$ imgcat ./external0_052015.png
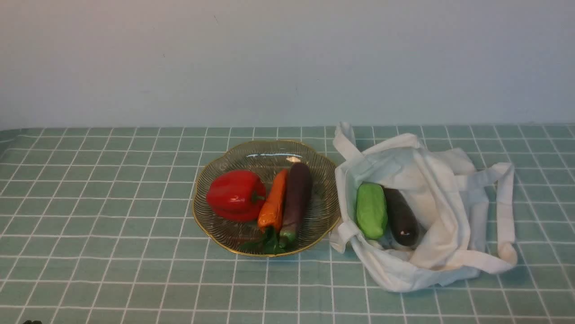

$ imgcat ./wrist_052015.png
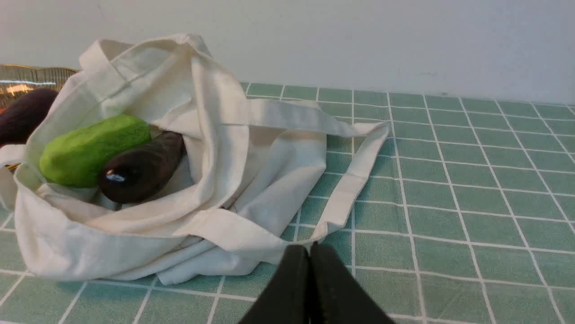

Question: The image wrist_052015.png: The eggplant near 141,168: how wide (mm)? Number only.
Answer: 40

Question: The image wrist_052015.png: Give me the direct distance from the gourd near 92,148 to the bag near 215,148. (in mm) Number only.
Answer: 95

